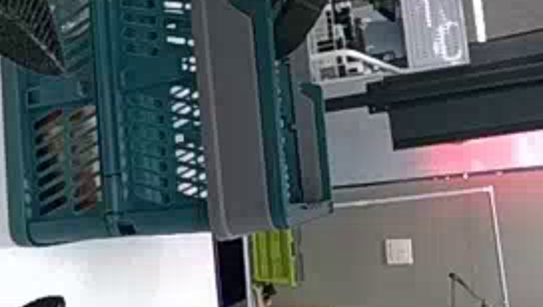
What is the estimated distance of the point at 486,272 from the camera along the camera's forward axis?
208.4 centimetres

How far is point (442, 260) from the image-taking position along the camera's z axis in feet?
7.025

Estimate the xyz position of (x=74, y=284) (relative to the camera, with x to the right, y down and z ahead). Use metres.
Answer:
(-0.204, 0.136, 0.426)

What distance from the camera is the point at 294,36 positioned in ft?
1.368

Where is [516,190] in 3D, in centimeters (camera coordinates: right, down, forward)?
(114.3, 17.8, 211.1)

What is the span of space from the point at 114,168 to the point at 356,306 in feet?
6.904

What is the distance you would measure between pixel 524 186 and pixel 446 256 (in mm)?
479

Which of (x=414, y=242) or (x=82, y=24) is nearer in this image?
(x=82, y=24)

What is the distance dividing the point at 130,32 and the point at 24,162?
14.7 cm

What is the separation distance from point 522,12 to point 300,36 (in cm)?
494.9

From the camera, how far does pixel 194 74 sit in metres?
0.336

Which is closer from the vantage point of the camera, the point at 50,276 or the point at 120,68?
the point at 120,68

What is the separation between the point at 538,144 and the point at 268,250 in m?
1.356

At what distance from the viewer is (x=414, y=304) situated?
2.147 metres

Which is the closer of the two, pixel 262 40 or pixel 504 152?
pixel 262 40

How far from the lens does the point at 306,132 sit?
60.0 centimetres

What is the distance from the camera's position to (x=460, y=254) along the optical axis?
2126 millimetres

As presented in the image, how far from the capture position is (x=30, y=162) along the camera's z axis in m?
0.370

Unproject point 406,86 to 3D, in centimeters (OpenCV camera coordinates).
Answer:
(45.6, -22.6, 153.8)

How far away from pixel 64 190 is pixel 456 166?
2138 mm

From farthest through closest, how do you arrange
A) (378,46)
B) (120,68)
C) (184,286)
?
(378,46), (184,286), (120,68)

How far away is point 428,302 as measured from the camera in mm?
2133

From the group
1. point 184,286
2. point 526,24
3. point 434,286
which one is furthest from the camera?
point 526,24
